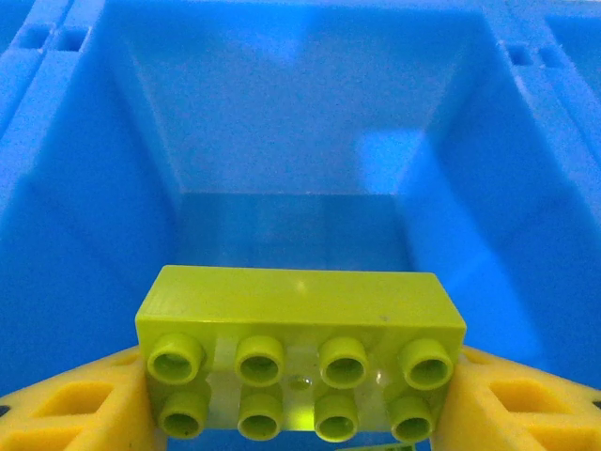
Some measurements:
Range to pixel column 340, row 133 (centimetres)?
roughly 18.2 cm
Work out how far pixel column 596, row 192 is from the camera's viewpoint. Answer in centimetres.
roughly 9.1 cm
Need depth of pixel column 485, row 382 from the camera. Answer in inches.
roughly 2.7 in
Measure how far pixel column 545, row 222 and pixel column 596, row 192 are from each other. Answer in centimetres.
roughly 1.5 cm
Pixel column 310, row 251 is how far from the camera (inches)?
roughly 7.8 in
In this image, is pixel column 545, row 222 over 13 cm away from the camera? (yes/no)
no
